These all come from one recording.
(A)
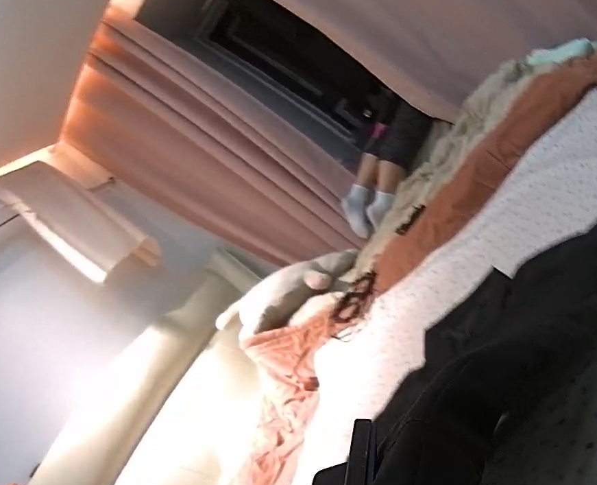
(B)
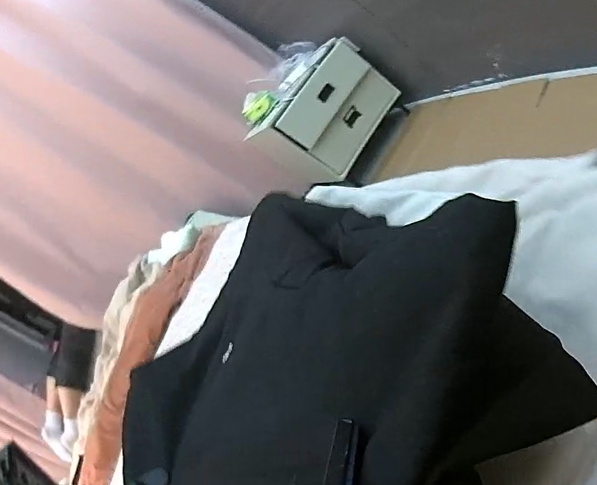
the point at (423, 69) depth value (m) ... 1.4
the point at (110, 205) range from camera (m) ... 1.7
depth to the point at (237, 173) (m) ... 1.7
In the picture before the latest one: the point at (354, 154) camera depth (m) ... 2.3
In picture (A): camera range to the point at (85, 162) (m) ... 2.5
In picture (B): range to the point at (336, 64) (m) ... 1.4
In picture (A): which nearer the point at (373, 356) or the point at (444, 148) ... point at (373, 356)
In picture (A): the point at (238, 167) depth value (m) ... 2.1
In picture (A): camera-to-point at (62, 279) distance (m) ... 1.9
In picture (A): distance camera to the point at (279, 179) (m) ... 2.1
